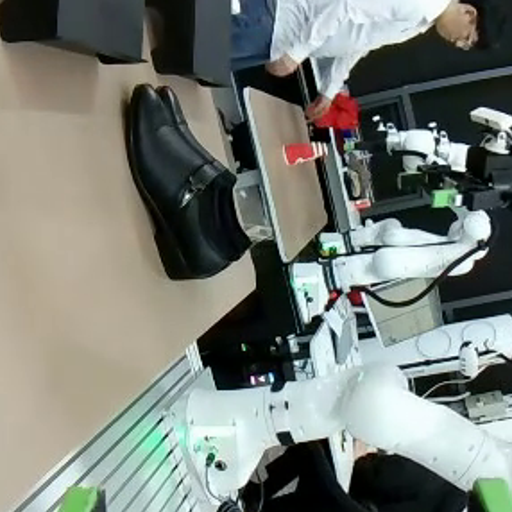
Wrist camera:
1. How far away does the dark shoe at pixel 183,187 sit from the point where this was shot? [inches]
32.0 inches
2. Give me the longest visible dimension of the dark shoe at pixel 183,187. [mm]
262 millimetres
